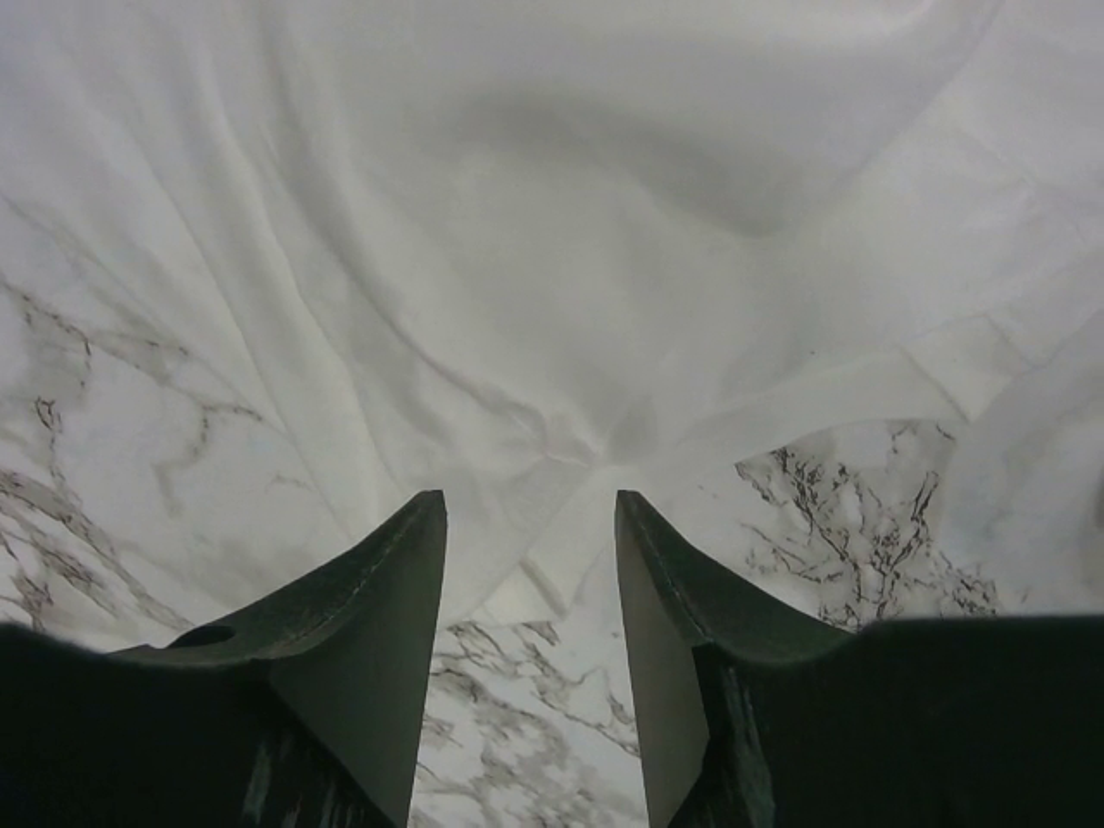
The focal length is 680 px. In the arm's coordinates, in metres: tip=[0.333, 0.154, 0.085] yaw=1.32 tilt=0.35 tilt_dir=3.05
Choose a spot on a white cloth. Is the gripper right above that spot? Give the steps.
White cloth: at (530, 257)
Going straight down, the gripper lands at: (548, 369)
Offset right in the image: about -0.005 m
Offset up in the image: about 0.035 m
Image right, in the arm's axes = (cos(yaw), sin(yaw)) = (cos(1.32), sin(1.32)) = (0.248, 0.969)
Image up, in the arm's axes = (-sin(yaw), cos(yaw)) = (-0.969, 0.248)
Move = offset right * image right + offset up * image up = -0.005 * (0.248, 0.969) + 0.035 * (-0.969, 0.248) = (-0.035, 0.004) m
Goal = tip + move = (0.333, 0.154) + (-0.035, 0.004) = (0.298, 0.158) m
Distance to move = sqrt((-0.035)^2 + 0.004^2) = 0.035 m
Lined up (within 0.02 m)? 0.035 >= 0.02, so no
